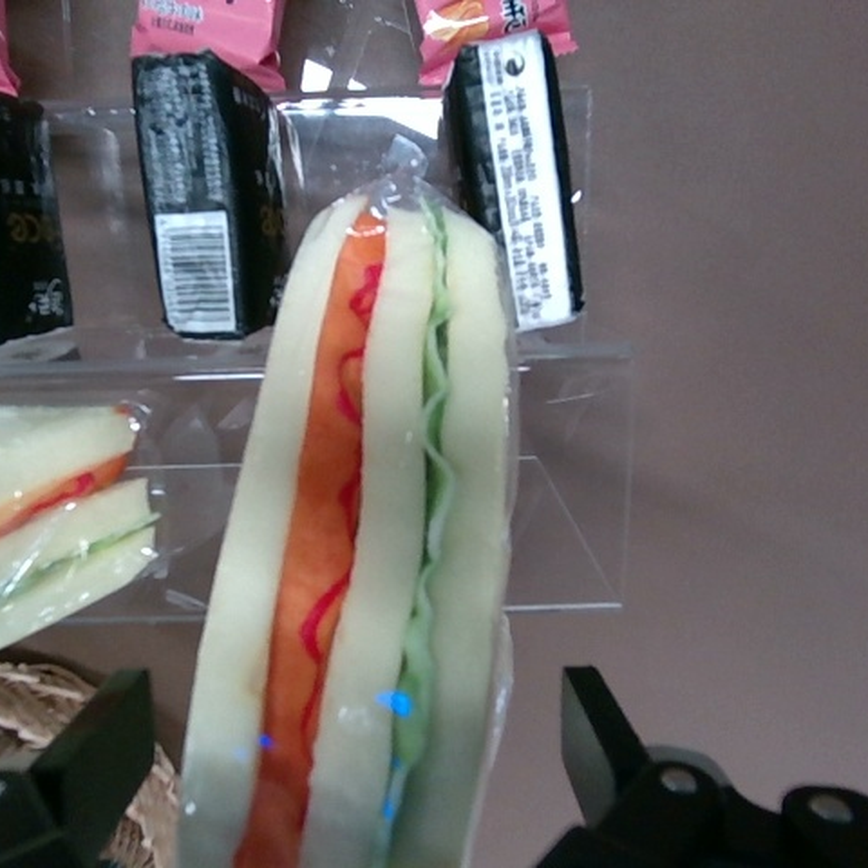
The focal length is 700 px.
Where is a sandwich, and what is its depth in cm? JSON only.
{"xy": [340, 722], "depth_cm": 11.4}
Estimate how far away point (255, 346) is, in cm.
20.2
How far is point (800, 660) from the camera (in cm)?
36.9
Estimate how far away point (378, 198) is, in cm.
16.7
